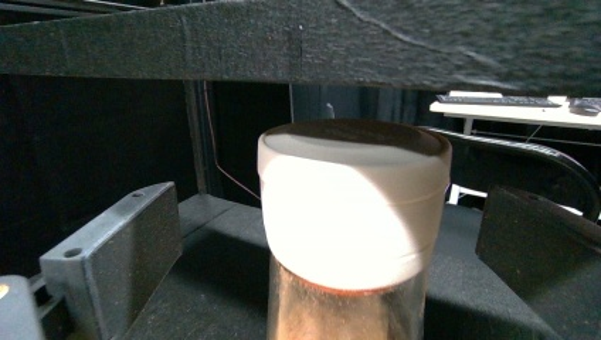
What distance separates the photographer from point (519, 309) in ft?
1.34

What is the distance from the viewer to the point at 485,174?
704 millimetres

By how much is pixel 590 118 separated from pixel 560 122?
0.216 feet

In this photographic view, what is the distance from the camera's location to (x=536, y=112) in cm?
110.7

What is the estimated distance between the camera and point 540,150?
588 mm

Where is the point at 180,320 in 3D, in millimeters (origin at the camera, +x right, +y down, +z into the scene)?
(-152, 194, 392)

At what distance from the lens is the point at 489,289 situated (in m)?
0.44

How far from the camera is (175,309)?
1.347 feet

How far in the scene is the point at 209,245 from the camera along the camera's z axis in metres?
0.56

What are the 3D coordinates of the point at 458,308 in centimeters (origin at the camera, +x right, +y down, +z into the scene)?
(21.4, 18.7, 41.3)

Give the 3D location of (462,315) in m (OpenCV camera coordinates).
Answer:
(0.213, 0.191, 0.401)

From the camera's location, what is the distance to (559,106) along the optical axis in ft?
3.53

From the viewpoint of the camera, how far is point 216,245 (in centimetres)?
55.6
